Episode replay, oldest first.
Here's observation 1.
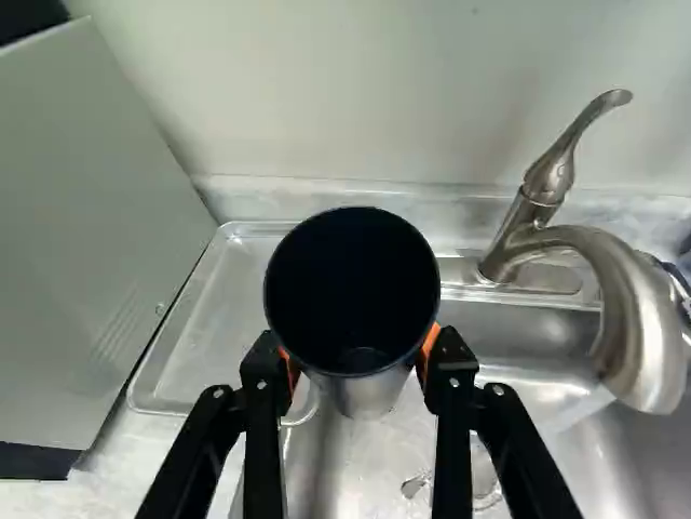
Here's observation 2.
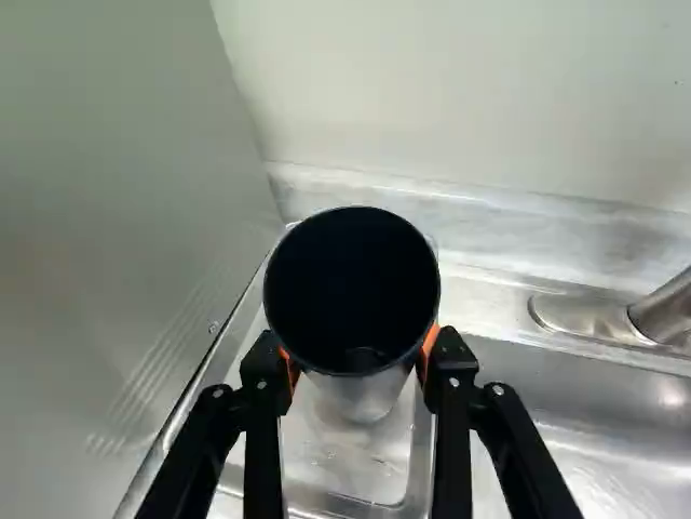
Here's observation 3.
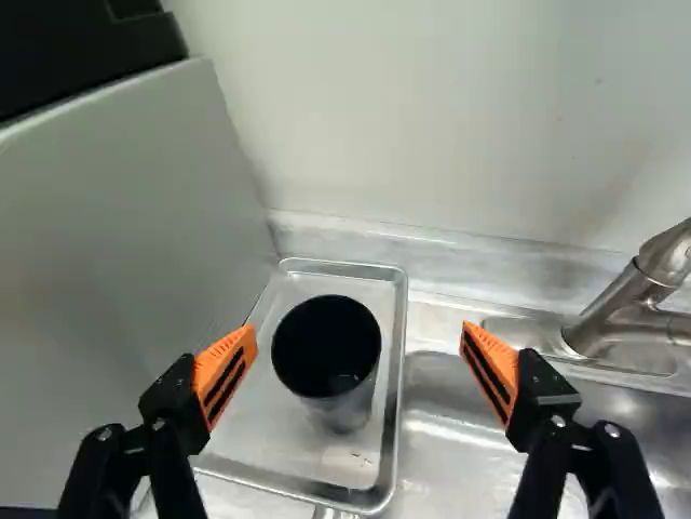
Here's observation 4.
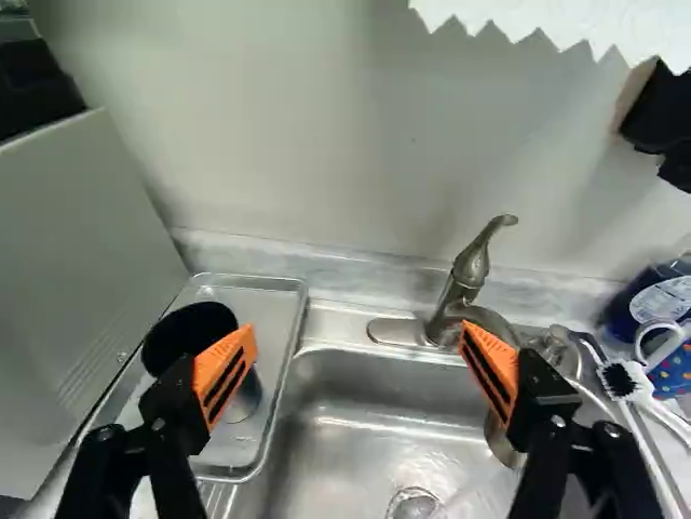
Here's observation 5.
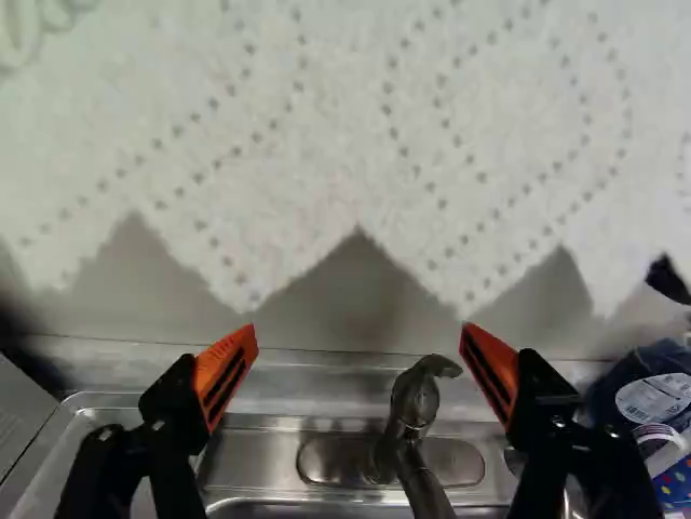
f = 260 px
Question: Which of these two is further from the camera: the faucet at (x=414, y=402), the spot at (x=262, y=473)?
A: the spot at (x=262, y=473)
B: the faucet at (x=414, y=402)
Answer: A: the spot at (x=262, y=473)

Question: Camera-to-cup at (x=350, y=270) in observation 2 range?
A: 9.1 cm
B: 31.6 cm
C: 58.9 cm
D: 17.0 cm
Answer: D: 17.0 cm

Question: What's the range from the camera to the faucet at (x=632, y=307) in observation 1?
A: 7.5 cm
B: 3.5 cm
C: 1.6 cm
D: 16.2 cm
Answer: D: 16.2 cm

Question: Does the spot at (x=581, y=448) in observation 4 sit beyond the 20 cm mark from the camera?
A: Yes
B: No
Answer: B: No

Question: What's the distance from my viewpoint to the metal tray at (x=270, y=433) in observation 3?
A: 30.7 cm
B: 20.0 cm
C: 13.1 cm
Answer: A: 30.7 cm

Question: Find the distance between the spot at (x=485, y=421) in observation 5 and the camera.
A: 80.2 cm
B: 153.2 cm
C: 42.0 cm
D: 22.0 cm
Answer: C: 42.0 cm

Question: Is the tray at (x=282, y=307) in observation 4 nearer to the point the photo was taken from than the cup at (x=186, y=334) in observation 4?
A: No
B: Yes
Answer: A: No

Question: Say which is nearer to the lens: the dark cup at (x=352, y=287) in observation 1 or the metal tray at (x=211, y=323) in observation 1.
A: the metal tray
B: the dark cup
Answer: B: the dark cup

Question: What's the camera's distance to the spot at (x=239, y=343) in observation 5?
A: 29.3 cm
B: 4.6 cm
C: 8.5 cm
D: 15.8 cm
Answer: D: 15.8 cm

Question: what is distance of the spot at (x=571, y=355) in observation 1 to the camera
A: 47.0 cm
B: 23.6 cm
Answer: A: 47.0 cm

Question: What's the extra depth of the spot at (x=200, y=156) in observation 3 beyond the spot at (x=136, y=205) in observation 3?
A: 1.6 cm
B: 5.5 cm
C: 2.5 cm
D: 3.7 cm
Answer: B: 5.5 cm

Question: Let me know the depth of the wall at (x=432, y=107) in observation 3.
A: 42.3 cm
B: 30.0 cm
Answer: B: 30.0 cm

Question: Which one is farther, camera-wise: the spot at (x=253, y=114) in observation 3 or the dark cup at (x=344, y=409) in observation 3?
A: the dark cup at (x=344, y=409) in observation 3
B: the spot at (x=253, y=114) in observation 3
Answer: B: the spot at (x=253, y=114) in observation 3

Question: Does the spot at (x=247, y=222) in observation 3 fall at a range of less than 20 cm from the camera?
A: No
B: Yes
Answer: A: No

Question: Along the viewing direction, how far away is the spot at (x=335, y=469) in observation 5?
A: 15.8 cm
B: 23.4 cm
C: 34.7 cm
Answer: C: 34.7 cm

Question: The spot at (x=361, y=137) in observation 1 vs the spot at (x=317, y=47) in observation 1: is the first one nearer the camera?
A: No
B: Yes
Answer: A: No

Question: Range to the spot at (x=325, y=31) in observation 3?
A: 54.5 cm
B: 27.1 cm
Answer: B: 27.1 cm

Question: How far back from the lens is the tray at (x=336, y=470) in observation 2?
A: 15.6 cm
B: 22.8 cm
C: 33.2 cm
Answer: B: 22.8 cm

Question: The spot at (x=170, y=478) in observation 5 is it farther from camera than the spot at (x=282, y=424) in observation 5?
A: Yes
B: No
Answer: B: No

